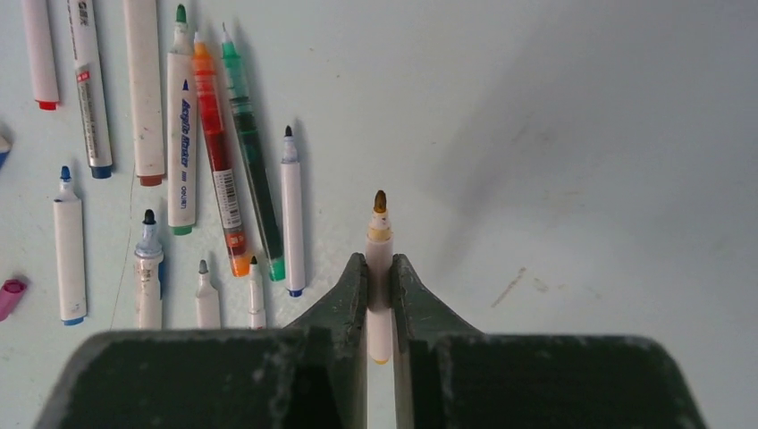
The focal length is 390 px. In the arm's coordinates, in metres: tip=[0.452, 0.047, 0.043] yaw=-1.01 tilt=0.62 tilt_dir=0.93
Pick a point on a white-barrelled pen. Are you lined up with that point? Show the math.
White-barrelled pen: pixel (380, 230)
Going straight down, the gripper lands at: (400, 230)
Gap right in the picture ≈ 0.005 m, ignoring height (the point only appears left of the landing spot because of the viewpoint)
Gap up in the picture ≈ 0.019 m
Picture right, in the arm's axes = (cos(yaw), sin(yaw)) = (cos(-1.01), sin(-1.01)) = (0.532, -0.847)
Picture up, in the arm's axes = (-sin(yaw), cos(yaw)) = (0.847, 0.532)
Move = gap right · picture right + gap up · picture up = 0.005 · (0.532, -0.847) + 0.019 · (0.847, 0.532) = (0.019, 0.006) m
New position = tip + move = (0.452, 0.047) + (0.019, 0.006) = (0.471, 0.053) m
Length of the move = √(0.019² + 0.006²) = 0.01992 m
Lined up (within 0.02 m)? 0.01992 < 0.02, so yes
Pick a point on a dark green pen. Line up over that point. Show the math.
Dark green pen: pixel (248, 138)
Going straight down, the gripper lands at: (400, 230)
Gap right in the picture ≈ -0.070 m
Gap up in the picture ≈ 0.043 m
Picture right, in the arm's axes = (cos(yaw), sin(yaw)) = (cos(-1.01), sin(-1.01)) = (0.532, -0.847)
Picture up, in the arm's axes = (-sin(yaw), cos(yaw)) = (0.847, 0.532)
Move = gap right · picture right + gap up · picture up = -0.070 · (0.532, -0.847) + 0.043 · (0.847, 0.532) = (-0.001, 0.082) m
New position = tip + move = (0.452, 0.047) + (-0.001, 0.082) = (0.451, 0.129) m
Length of the move = √((-0.001)² + 0.082²) = 0.082 m
Lined up to begin with (within 0.02 m)? 0.082 ≥ 0.02, so no
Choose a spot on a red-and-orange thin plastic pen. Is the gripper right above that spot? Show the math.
Red-and-orange thin plastic pen: pixel (224, 187)
Going straight down, the gripper lands at: (400, 230)
Gap right in the picture ≈ -0.086 m
Gap up in the picture ≈ 0.019 m
Picture right, in the arm's axes = (cos(yaw), sin(yaw)) = (cos(-1.01), sin(-1.01)) = (0.532, -0.847)
Picture up, in the arm's axes = (-sin(yaw), cos(yaw)) = (0.847, 0.532)
Move = gap right · picture right + gap up · picture up = -0.086 · (0.532, -0.847) + 0.019 · (0.847, 0.532) = (-0.030, 0.083) m
New position = tip + move = (0.452, 0.047) + (-0.030, 0.083) = (0.422, 0.130) m
Length of the move = √((-0.030)² + 0.083²) = 0.088 m
Lined up (within 0.02 m)? 0.088 ≥ 0.02, so no
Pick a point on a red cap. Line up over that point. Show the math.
Red cap: pixel (46, 105)
Going straight down, the gripper lands at: (400, 230)
Gap right in the picture ≈ -0.190 m
Gap up in the picture ≈ 0.059 m
Picture right, in the arm's axes = (cos(yaw), sin(yaw)) = (cos(-1.01), sin(-1.01)) = (0.532, -0.847)
Picture up, in the arm's axes = (-sin(yaw), cos(yaw)) = (0.847, 0.532)
Move = gap right · picture right + gap up · picture up = -0.190 · (0.532, -0.847) + 0.059 · (0.847, 0.532) = (-0.051, 0.192) m
New position = tip + move = (0.452, 0.047) + (-0.051, 0.192) = (0.401, 0.239) m
Length of the move = √((-0.051)² + 0.192²) = 0.199 m
Lined up to begin with (within 0.02 m)? 0.199 ≥ 0.02, so no
